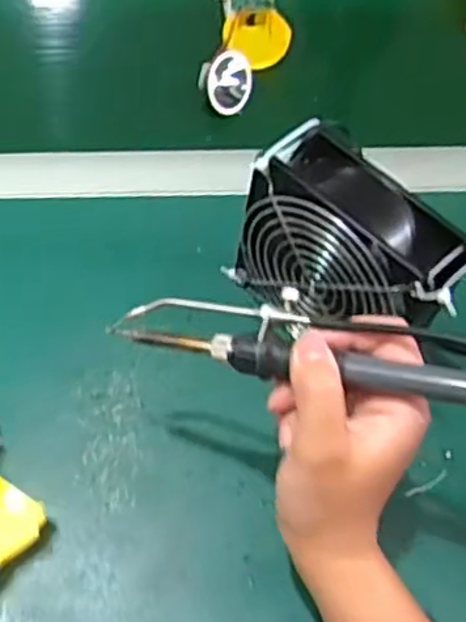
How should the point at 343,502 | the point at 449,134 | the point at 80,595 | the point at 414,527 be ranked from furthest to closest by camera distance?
the point at 449,134 > the point at 414,527 > the point at 80,595 > the point at 343,502

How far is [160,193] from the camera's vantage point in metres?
0.524

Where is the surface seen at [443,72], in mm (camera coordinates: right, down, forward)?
(244, -277, 949)

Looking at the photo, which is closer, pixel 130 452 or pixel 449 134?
pixel 130 452

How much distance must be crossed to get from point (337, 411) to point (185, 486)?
0.489 feet

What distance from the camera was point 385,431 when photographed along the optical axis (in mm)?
330

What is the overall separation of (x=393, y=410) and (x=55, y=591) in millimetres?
208

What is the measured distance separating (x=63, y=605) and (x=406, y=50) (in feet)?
2.690

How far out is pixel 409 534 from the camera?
1.416 ft

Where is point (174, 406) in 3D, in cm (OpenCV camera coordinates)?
(-3.7, 6.0, 46.1)

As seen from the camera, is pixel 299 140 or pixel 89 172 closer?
pixel 299 140

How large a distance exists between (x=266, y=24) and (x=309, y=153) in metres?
0.239

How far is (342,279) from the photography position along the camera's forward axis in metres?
0.430

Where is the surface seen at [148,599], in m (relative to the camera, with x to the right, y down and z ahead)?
(-0.046, 0.157, 0.397)

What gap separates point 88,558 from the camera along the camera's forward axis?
405 mm

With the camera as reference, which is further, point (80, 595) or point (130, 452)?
point (130, 452)

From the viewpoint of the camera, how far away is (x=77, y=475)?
0.431 metres

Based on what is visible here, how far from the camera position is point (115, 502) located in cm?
42.5

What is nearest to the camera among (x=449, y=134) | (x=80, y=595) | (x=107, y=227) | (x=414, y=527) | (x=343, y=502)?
(x=343, y=502)

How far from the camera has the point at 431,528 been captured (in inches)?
17.24

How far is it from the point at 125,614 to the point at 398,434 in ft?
0.591

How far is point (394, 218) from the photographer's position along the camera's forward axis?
0.417 m

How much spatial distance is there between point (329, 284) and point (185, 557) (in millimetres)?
174
